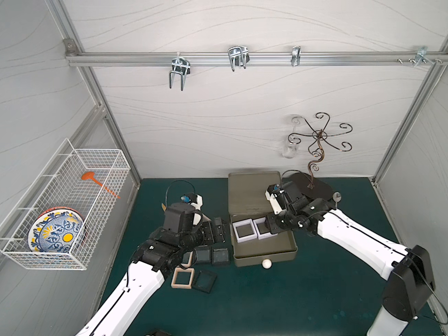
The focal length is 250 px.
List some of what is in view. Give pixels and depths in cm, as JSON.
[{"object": "brown metal jewelry stand", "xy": [309, 186], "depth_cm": 118.7}, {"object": "metal single hook", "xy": [296, 56], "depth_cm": 79.9}, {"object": "blue yellow patterned plate", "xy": [55, 229], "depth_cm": 63.3}, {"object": "orange plastic spoon", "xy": [88, 175], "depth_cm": 79.4}, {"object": "aluminium top rail", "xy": [296, 56], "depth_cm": 79.9}, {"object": "clear wine glass", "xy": [295, 121], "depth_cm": 97.4}]
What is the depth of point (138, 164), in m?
1.187
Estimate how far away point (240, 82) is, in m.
0.910
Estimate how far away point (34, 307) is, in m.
0.655
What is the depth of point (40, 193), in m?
0.649
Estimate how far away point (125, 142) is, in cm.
109.2
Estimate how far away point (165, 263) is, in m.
0.512
